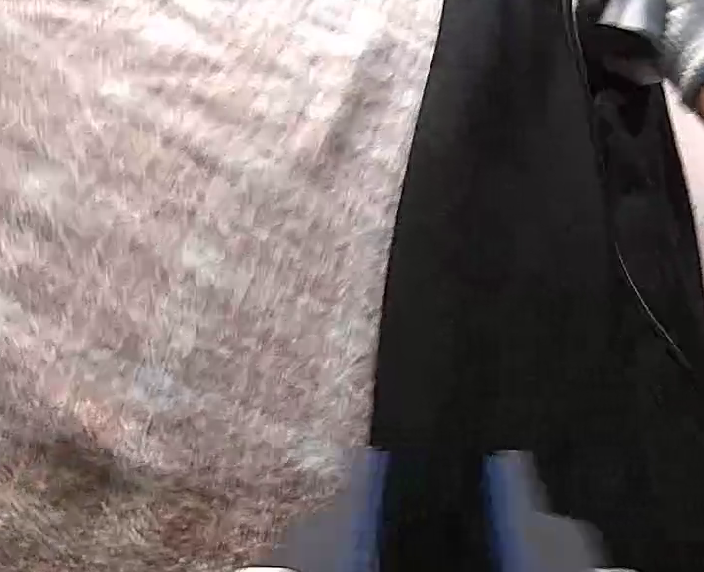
Q1. Can you tell if point 250,324 is more than 30 centimeters away from the camera? Answer in JSON.
A1. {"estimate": false}

Q2. From where this photo was taken, how far away is point 434,13? Report lengths in cm. Answer in JSON.
A2. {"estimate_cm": 29.8}

Q3. Which lies at the greater depth: point 267,238 or point 284,480? Answer in JSON.
A3. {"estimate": "point 267,238"}

Q4. How far is it from point 434,13 over to point 664,16? Report lengths in cm. Answer in JSON.
A4. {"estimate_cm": 14.5}

Q5. Point 664,16 — depth? Report lengths in cm. Answer in JSON.
A5. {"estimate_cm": 31.0}

Q6. How far from the camera would you say point 322,263 is? Report lengths in cm. Answer in JSON.
A6. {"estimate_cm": 18.4}

